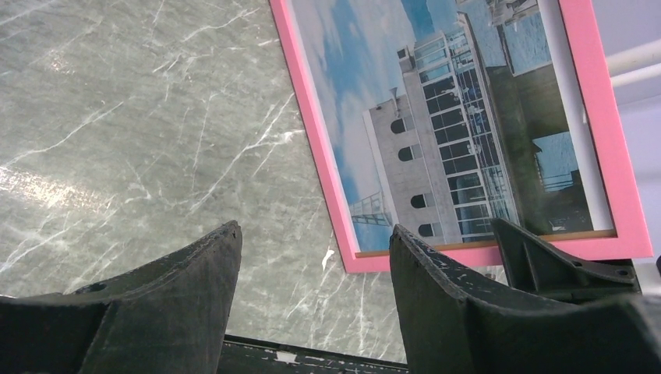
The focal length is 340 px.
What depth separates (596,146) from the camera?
0.290m

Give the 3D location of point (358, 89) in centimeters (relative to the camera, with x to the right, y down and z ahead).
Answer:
(3.7, -12.7, 42.9)

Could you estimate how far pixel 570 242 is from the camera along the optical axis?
31.9 centimetres

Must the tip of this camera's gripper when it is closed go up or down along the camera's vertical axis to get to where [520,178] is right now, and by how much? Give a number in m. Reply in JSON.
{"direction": "up", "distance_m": 0.028}

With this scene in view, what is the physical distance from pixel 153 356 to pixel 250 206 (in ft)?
1.161

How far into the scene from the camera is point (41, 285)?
292mm

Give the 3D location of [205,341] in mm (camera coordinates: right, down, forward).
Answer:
(-39, 48, 104)

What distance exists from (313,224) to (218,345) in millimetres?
358

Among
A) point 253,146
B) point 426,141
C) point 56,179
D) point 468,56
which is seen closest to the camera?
point 56,179

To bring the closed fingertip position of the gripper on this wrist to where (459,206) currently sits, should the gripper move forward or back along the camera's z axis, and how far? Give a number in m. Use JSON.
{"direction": "forward", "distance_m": 0.232}

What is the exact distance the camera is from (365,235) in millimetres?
465

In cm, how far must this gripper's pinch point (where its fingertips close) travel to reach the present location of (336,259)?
35.3

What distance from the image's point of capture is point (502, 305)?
64mm

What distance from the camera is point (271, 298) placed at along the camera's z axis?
421 mm

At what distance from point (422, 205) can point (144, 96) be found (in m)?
0.340

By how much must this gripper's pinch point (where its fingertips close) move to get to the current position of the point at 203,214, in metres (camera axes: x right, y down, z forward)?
(-0.139, 0.012, 0.236)

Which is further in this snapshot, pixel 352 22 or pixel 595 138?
pixel 352 22

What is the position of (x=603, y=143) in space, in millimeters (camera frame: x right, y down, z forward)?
(237, -39, 287)

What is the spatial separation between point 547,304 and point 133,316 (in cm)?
8.4

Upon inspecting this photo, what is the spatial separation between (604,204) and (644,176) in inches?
26.35

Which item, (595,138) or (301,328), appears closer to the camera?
(595,138)

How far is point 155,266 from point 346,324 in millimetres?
437

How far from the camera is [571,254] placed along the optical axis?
0.322 metres

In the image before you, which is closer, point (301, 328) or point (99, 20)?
point (99, 20)

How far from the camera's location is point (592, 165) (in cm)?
29.8

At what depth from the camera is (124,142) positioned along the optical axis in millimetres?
346

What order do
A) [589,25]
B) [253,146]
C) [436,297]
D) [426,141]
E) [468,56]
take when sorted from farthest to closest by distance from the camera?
[253,146] > [426,141] > [468,56] > [589,25] > [436,297]
